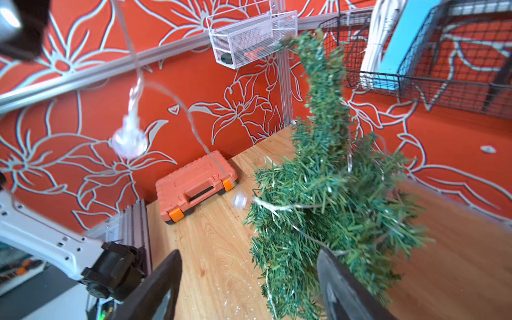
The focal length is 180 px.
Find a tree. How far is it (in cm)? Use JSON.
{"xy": [338, 207], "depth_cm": 17.1}
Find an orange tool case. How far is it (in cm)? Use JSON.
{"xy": [185, 187], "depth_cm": 62.0}
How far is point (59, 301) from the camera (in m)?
0.468
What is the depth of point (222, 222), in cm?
55.0
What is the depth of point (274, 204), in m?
0.203
